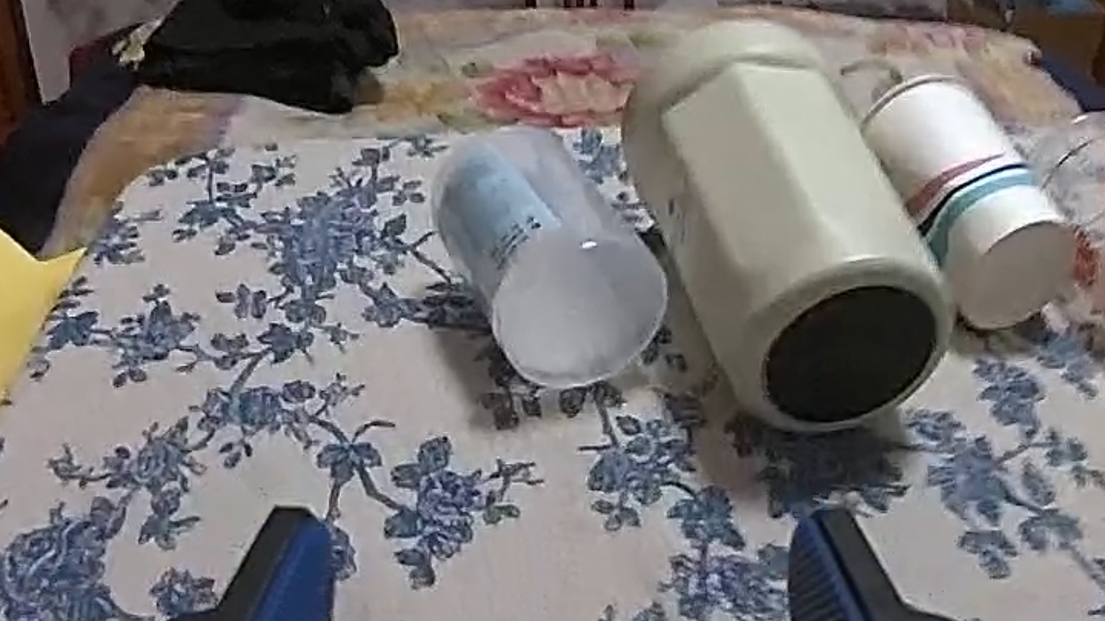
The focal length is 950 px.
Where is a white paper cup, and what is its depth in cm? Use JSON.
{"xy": [967, 203], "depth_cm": 31.2}
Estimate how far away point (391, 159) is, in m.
0.433
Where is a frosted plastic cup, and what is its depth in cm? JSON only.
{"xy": [552, 249], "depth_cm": 28.1}
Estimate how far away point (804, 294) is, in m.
0.245
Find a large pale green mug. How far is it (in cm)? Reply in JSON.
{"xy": [783, 226], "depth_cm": 25.8}
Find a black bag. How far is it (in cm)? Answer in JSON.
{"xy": [275, 0], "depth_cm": 115.5}
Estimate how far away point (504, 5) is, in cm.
210.2
